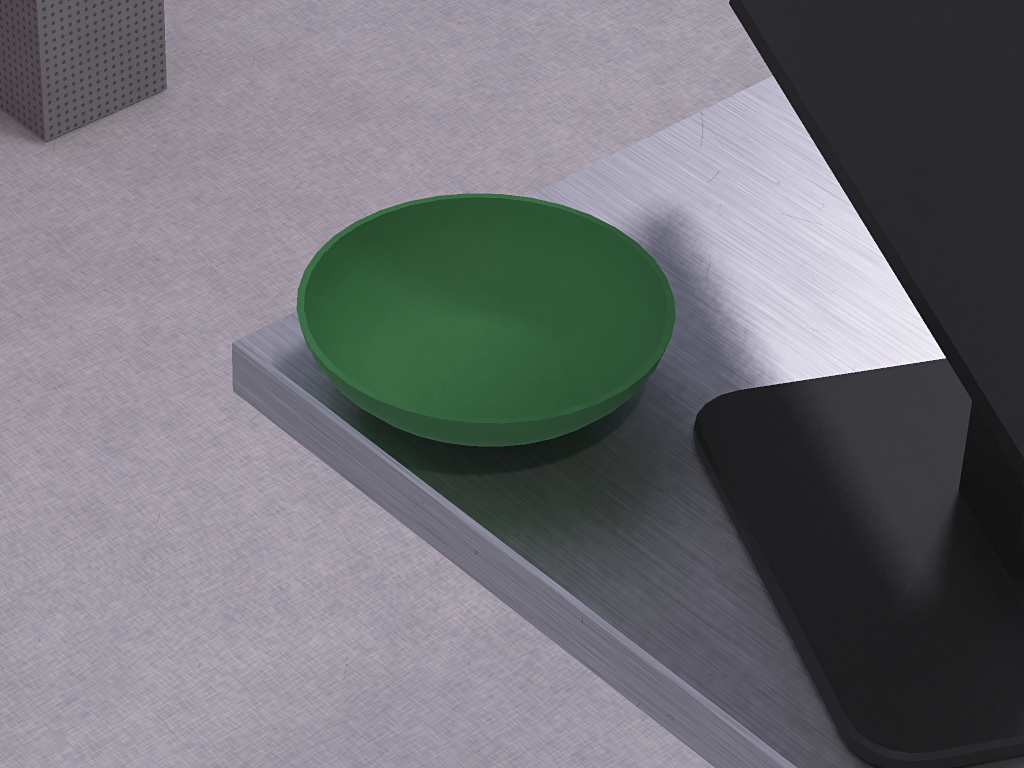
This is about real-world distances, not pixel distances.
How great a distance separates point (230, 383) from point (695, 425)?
4.168 feet

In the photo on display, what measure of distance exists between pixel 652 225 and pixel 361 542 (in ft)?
3.308

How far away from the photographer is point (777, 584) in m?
1.308

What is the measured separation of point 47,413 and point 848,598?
137.0 cm

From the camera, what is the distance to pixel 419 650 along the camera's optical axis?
7.854 feet

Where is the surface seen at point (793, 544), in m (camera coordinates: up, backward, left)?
(-0.062, -1.326, -0.109)

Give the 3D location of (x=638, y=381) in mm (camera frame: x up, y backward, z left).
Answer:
(1, -1358, -50)

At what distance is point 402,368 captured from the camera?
4.635ft

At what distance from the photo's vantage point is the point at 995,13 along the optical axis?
1222mm

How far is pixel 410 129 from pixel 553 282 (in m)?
1.464

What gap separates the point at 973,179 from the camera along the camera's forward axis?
4.152ft

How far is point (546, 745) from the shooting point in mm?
2324

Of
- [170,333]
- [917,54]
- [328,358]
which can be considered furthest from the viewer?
[170,333]

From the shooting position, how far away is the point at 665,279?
4.622 feet

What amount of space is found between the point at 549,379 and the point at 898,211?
165 mm

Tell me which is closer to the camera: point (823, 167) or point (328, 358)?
point (328, 358)

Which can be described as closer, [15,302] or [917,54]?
[917,54]

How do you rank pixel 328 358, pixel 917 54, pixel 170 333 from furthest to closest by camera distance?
pixel 170 333 > pixel 328 358 > pixel 917 54

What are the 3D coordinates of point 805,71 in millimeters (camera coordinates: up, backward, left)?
(131, -1429, -123)

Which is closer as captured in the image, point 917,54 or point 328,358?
point 917,54

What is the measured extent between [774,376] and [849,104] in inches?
4.75

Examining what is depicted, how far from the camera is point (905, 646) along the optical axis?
128.3cm

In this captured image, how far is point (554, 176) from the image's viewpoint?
9.353ft
